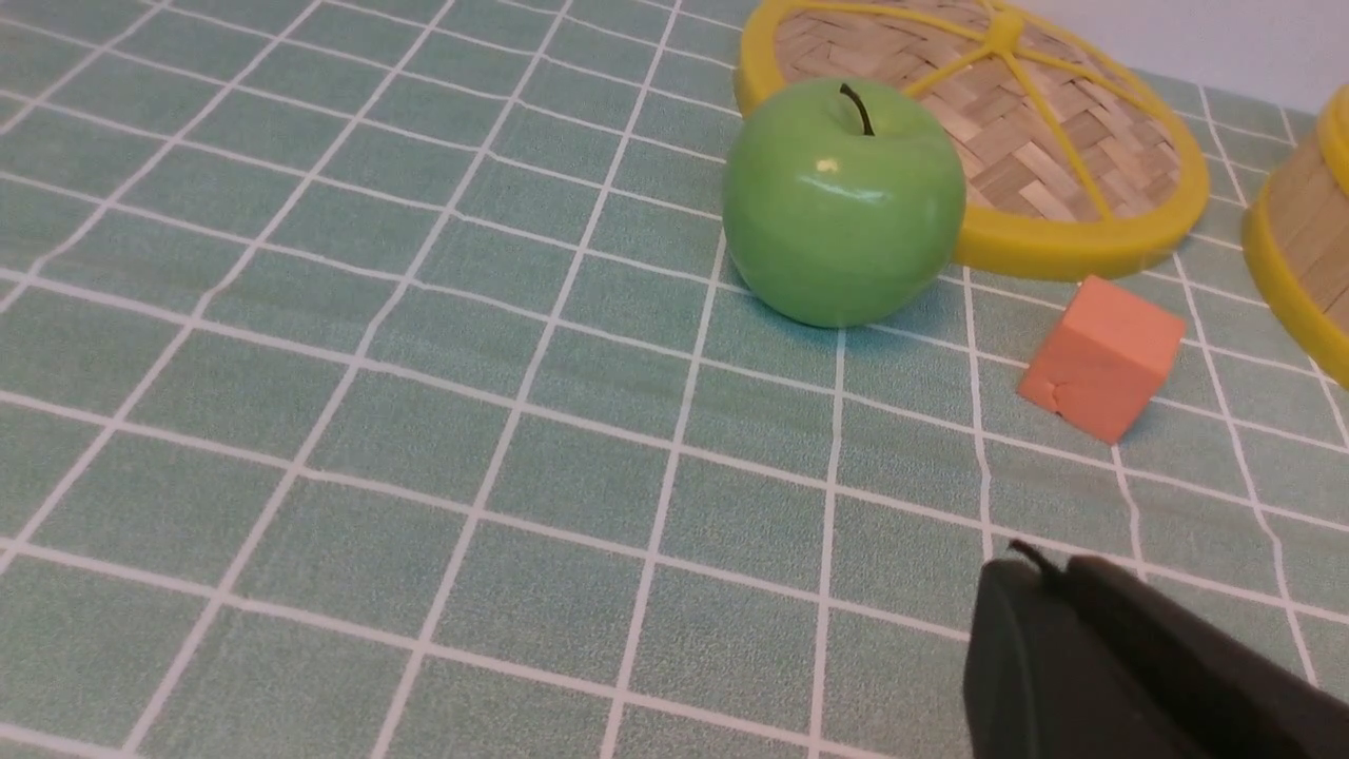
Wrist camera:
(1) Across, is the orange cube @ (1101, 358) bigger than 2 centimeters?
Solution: yes
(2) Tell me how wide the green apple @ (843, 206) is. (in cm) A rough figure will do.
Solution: I'd say 8 centimeters.
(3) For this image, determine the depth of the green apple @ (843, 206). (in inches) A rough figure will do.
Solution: Close to 11 inches.
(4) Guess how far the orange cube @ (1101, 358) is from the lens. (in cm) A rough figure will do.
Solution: The orange cube @ (1101, 358) sits about 31 centimeters away.
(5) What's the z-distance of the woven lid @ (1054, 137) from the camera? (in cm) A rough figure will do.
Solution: Approximately 40 centimeters.
